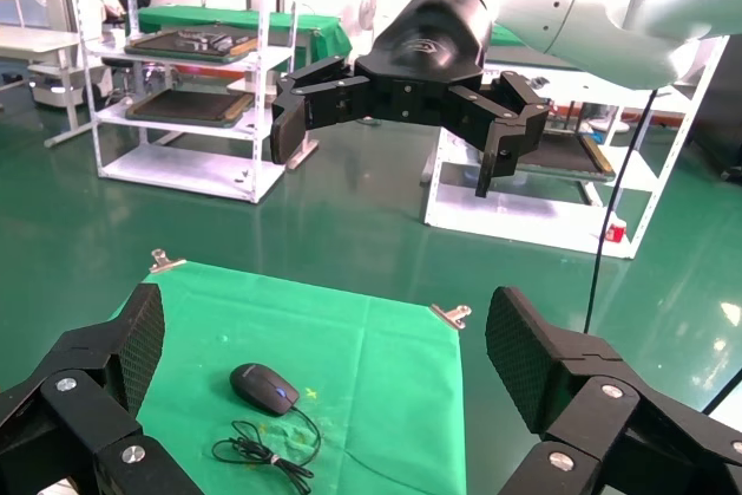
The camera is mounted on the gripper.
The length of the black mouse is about 9.7 cm.
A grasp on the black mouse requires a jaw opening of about 5.6 cm.
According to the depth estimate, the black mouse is 69.8 cm from the camera.
